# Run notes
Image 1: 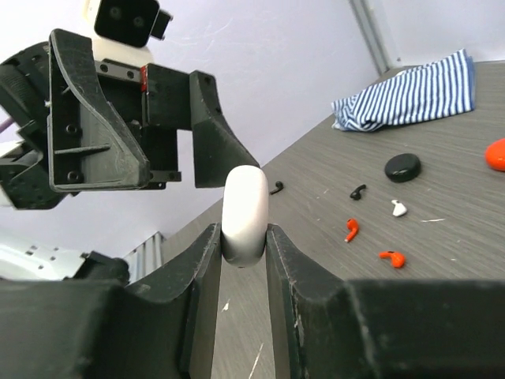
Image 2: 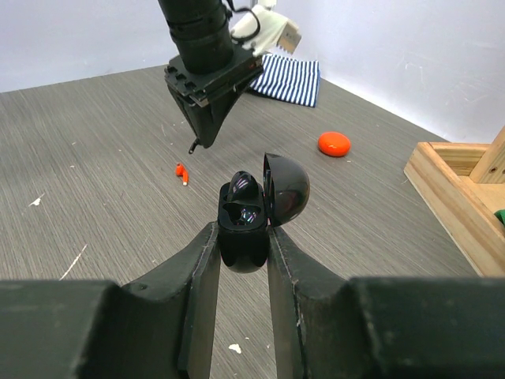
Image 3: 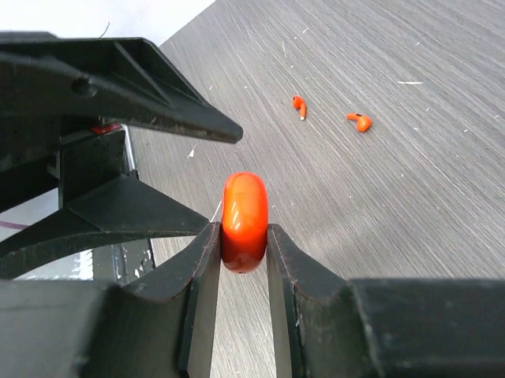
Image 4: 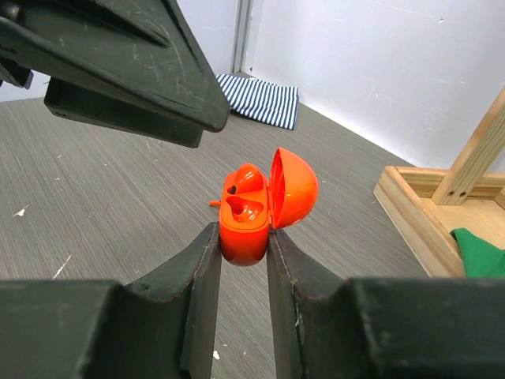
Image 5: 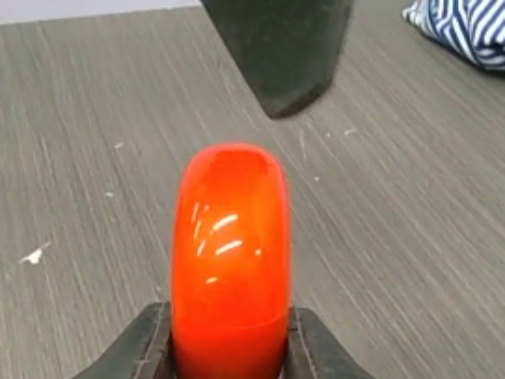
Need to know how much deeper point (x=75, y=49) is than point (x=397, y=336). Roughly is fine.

244 mm

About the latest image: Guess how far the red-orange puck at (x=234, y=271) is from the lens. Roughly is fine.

122 mm

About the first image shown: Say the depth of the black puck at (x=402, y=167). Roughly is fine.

429 mm

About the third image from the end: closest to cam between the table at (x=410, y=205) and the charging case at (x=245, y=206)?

the charging case

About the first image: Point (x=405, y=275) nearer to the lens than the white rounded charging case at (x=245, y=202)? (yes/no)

no

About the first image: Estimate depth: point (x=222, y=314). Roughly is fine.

437 mm

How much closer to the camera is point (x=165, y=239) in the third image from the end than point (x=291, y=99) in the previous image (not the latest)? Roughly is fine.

308 mm

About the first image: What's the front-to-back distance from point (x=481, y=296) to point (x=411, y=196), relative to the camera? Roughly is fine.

372 mm

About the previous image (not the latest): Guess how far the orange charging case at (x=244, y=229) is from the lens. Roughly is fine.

118 mm

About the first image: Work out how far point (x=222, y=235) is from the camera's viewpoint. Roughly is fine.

134 mm

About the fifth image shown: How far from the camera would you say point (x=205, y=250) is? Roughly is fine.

125 mm

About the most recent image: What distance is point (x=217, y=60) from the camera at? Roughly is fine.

620 mm

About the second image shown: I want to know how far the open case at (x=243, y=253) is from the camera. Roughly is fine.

121 mm

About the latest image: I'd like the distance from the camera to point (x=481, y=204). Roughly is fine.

475 mm

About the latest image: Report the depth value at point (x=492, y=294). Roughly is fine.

408 mm

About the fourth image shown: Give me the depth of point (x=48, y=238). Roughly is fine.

337 mm

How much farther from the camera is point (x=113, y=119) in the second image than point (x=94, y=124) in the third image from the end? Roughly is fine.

307 mm

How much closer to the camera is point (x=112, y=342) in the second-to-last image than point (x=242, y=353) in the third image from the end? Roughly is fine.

263 mm

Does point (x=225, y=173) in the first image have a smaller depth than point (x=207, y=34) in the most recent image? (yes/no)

yes

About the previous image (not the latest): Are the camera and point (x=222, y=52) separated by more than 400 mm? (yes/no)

yes

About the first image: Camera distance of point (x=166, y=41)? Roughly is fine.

647 mm

